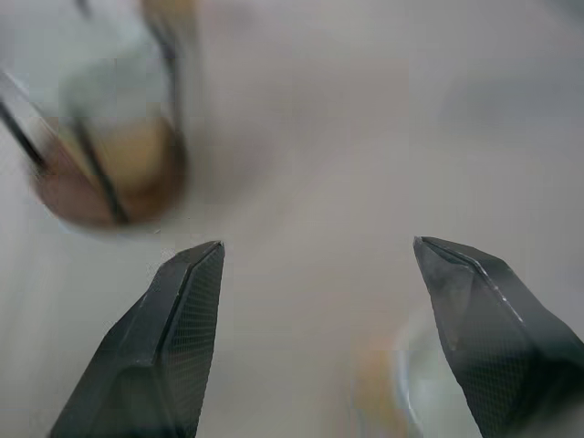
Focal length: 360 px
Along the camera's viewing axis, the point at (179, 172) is 27.7 cm out.
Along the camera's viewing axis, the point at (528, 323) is 6.1 cm out.
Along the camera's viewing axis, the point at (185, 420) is 6.7 cm out.
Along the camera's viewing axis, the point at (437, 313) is 9.0 cm out.
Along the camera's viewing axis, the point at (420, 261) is 10.1 cm out.
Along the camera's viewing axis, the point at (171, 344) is 6.1 cm out.
